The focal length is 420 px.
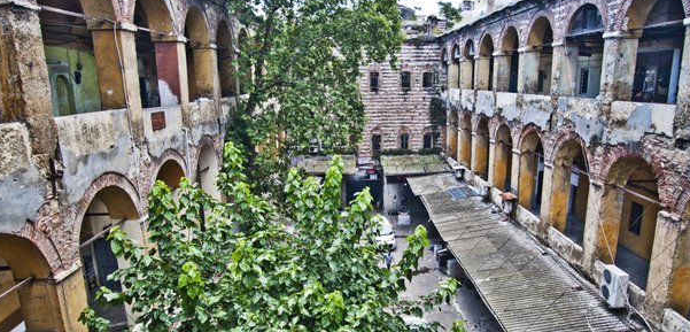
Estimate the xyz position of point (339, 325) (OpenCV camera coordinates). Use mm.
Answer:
(-64, 1939, 5158)

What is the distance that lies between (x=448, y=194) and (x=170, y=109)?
535 inches

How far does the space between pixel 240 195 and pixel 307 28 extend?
8933mm

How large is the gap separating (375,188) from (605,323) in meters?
17.8

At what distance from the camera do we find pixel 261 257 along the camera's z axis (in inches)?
212

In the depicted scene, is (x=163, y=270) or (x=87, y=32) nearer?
(x=163, y=270)

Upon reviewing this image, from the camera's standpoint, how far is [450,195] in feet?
67.4

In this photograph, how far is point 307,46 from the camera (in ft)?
46.7

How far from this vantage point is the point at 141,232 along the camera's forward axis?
1112 centimetres

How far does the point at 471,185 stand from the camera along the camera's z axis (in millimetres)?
21370

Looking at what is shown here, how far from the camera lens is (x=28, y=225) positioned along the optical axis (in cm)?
755

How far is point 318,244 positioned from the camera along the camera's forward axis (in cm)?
605

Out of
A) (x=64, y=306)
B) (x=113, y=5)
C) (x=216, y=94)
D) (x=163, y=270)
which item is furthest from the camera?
(x=216, y=94)

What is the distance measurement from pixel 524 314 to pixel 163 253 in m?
9.04

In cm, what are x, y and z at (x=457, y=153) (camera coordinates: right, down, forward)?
(650, -73, 2401)

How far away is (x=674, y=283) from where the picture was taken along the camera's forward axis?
378 inches

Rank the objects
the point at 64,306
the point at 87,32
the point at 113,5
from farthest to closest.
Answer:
the point at 87,32 > the point at 113,5 > the point at 64,306

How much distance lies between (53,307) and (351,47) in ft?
36.4

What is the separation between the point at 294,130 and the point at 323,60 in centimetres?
284

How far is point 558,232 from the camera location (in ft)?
45.1

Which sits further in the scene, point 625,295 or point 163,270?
point 625,295

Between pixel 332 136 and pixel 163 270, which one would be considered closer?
pixel 163 270

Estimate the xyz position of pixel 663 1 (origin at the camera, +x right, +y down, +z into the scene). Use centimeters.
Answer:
(911, -470, 1166)
